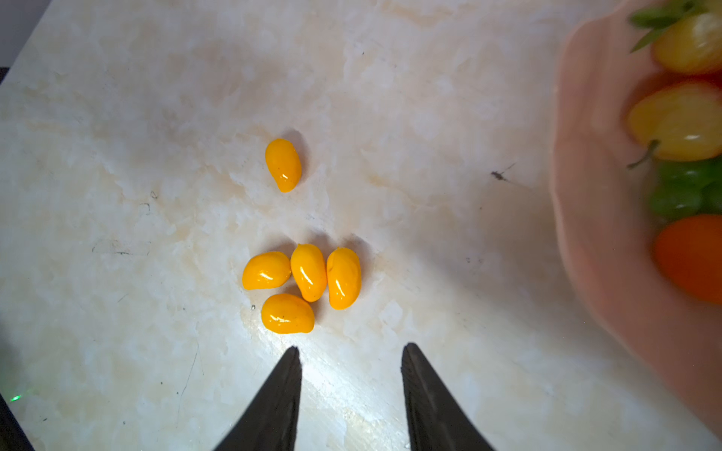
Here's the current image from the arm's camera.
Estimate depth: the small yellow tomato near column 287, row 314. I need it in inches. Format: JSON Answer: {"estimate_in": 7.0}
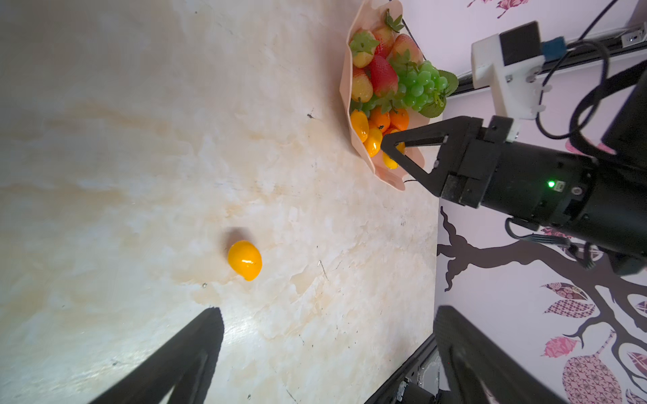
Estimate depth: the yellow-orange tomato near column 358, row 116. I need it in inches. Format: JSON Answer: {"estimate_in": 11.4}
